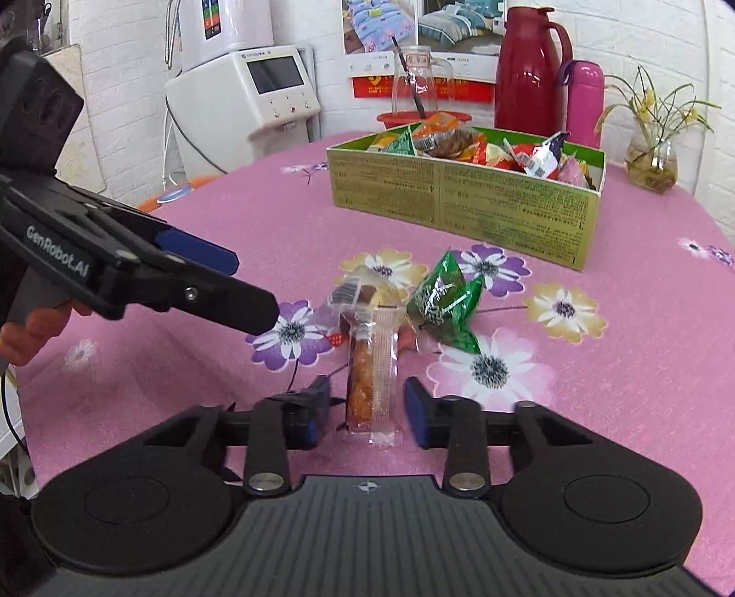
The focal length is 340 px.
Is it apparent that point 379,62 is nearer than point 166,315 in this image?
No

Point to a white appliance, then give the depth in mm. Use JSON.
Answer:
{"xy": [244, 101], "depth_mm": 666}

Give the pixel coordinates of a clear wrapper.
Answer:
[372, 377]

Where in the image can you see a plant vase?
(653, 166)

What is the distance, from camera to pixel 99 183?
776mm

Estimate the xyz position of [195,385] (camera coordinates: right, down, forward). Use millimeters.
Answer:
(-105, 53, 183)

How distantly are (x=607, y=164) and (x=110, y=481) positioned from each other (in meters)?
0.78

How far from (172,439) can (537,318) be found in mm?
210

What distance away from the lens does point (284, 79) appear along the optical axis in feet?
2.35

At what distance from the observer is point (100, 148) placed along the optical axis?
2.413ft

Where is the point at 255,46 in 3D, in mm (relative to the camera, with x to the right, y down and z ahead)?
(-290, -635, 658)

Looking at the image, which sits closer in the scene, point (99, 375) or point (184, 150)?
point (99, 375)

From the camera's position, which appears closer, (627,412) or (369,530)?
(369,530)

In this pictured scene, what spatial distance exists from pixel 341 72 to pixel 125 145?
715mm

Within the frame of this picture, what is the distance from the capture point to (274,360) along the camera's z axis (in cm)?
19.8

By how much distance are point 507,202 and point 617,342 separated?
0.14 m

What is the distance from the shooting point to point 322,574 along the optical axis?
0.115ft

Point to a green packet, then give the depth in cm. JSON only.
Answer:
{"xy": [441, 299], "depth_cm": 18.4}

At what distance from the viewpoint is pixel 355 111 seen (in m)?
0.79

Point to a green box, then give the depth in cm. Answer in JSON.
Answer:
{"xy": [460, 202], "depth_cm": 28.2}

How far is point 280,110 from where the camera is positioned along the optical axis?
0.72 meters

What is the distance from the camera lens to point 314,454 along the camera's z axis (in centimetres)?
14.6
